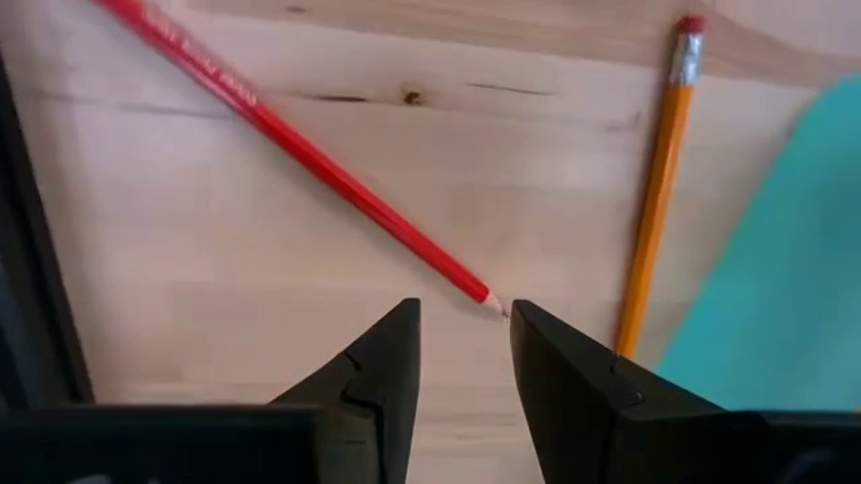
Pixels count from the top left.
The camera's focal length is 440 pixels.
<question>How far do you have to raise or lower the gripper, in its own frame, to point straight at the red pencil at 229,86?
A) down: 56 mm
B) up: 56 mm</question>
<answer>B) up: 56 mm</answer>
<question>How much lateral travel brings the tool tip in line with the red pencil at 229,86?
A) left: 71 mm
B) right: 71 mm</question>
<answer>A) left: 71 mm</answer>
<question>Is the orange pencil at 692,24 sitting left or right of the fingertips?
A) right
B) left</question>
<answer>A) right</answer>
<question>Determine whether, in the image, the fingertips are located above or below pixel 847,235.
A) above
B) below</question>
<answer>B) below</answer>
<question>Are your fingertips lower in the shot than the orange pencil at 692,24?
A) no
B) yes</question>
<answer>B) yes</answer>
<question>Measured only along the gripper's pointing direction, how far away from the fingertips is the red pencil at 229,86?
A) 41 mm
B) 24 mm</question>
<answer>A) 41 mm</answer>
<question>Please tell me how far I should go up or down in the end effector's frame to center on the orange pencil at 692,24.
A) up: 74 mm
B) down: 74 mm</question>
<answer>A) up: 74 mm</answer>
